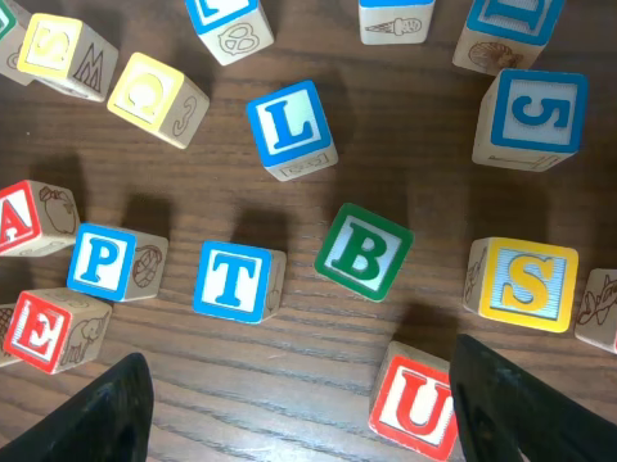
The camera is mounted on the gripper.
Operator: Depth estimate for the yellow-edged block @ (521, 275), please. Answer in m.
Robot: 0.149 m
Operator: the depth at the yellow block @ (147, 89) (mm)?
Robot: 186 mm
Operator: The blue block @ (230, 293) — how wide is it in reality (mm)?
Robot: 30 mm
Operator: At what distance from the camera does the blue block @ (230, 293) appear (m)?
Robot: 0.170 m
